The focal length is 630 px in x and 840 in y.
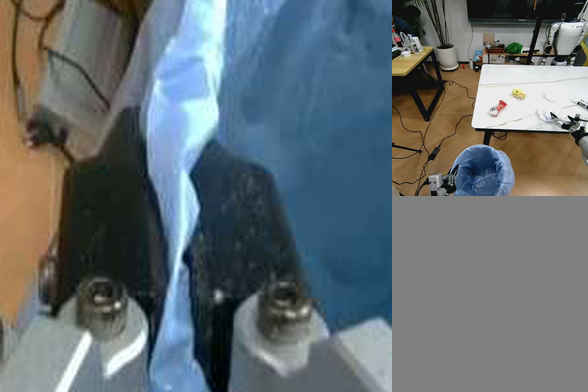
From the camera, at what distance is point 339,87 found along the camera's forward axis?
7.47 inches

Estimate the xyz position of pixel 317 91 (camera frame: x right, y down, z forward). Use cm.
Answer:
(3.5, -2.3, 18.8)

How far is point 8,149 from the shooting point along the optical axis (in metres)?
1.014

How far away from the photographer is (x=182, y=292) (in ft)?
0.311

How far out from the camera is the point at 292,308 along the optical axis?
0.275ft

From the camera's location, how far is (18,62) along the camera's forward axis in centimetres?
110.4

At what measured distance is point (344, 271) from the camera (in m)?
0.236

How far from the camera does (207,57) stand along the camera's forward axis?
0.101 m

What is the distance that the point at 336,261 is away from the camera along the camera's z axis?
23.4 centimetres

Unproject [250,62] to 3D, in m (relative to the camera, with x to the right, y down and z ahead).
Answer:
(0.014, -0.027, 0.169)

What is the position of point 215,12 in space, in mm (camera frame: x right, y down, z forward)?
(3, -23, 105)

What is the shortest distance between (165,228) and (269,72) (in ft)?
0.283

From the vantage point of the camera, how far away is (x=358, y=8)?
0.566 ft
